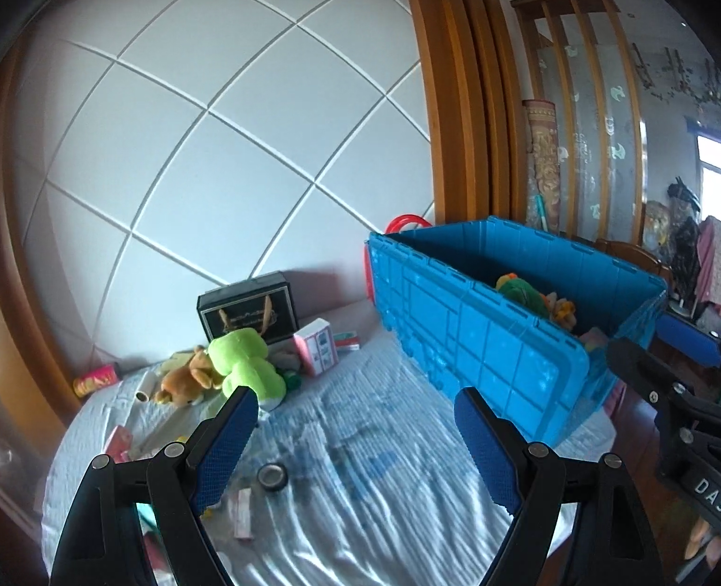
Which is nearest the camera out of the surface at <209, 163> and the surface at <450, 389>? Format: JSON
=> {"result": "surface at <450, 389>"}
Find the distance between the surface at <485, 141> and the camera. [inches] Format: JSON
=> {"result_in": 36.0}
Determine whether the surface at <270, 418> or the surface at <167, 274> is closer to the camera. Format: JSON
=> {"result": "surface at <270, 418>"}
